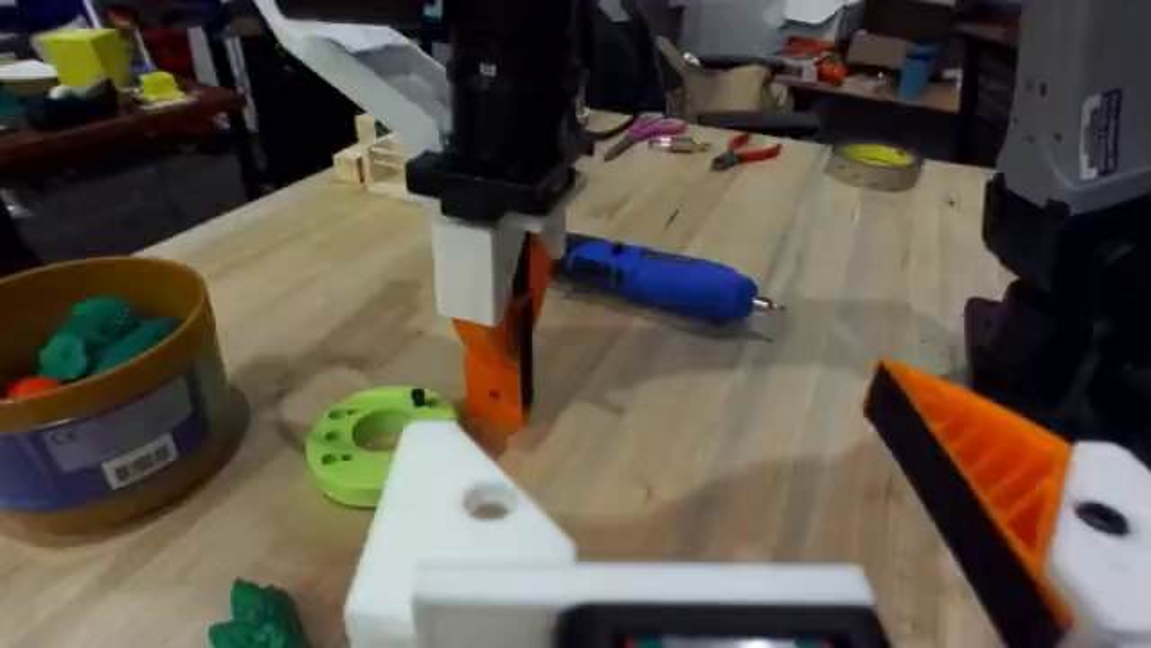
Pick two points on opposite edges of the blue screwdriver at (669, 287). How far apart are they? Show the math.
Physical size ≈ 4.4 cm
Edge pixels: (664, 309), (677, 255)
Size in the image = √((677 − 664)² + (309 − 255)²) = 56 px
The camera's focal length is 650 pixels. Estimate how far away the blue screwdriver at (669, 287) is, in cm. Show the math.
Distance from the camera = focal length × physical size / size in the image = 650 × 4.4 / 56 = 51.1 cm
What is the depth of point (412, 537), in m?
0.15
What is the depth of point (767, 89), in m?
1.52
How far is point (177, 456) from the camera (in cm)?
34.6
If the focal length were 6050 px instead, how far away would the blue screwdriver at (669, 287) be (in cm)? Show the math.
Distance from the camera = focal length × physical size / size in the image = 6050 × 4.4 / 56 = 475.4 cm
